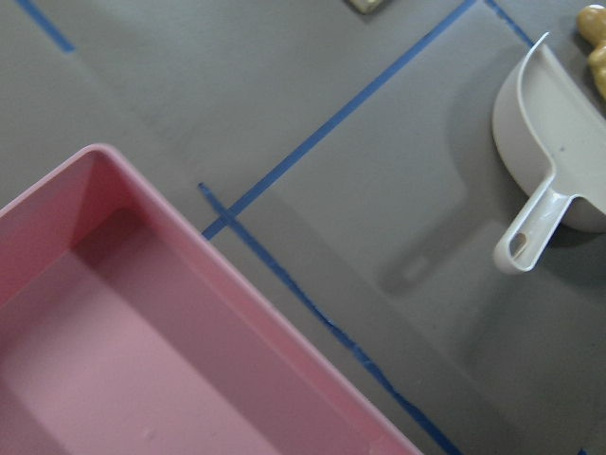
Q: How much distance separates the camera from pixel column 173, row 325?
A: about 0.360m
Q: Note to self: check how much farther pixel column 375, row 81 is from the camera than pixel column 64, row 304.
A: about 0.108m
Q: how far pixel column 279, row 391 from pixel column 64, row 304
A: about 0.185m
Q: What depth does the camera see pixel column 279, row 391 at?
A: about 0.367m
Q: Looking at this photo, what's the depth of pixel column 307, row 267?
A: about 0.397m
